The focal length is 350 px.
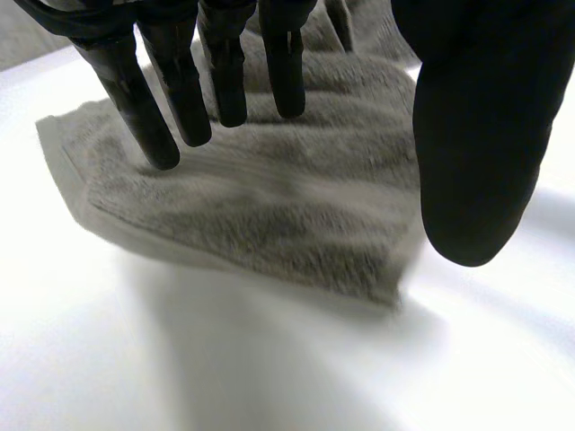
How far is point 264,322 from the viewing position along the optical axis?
0.186 m

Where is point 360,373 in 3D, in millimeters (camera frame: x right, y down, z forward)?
(34, 73, 165)

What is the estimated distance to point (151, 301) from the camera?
0.662 feet

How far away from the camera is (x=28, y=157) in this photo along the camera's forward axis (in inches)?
12.31

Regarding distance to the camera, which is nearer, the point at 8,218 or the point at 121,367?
the point at 121,367

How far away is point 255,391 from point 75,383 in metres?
0.093

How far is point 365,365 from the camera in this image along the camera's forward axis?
0.167 m

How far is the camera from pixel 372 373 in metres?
0.165

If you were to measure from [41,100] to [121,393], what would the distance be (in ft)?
1.353

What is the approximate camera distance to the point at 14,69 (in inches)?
24.31

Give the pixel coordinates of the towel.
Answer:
[269,215]

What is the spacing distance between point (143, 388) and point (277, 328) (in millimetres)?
72

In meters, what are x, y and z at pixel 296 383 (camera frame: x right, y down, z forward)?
(0.004, 0.078, 0.166)

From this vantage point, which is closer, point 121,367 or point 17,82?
point 121,367

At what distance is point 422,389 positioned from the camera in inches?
6.20

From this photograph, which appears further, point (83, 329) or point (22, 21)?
point (22, 21)

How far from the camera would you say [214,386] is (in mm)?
170

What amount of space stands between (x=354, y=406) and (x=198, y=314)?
9.3cm
